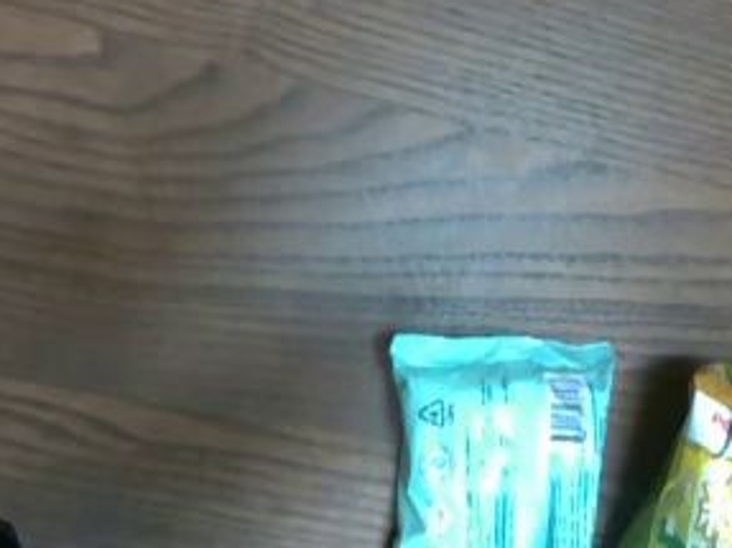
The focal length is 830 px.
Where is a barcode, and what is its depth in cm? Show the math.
Pixel: (572, 391)
Opposite edges: (568, 375), (568, 439)
Span in the image = 439 - 375 = 64 px
Physical span ≈ 2.2 cm
Depth = focal length × physical span / span in the image = 830 × 2.2 / 64 = 28.5 cm
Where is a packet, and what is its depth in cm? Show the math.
Pixel: (503, 396)
Opposite edges: (397, 515), (593, 528)
Span in the image = √((593 - 397)² + (528 - 515)²) = 196 px
Physical span ≈ 6.9 cm
Depth = focal length × physical span / span in the image = 830 × 6.9 / 196 = 29.2 cm
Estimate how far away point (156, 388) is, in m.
0.290
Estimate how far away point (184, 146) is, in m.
0.289
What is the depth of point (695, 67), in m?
0.324
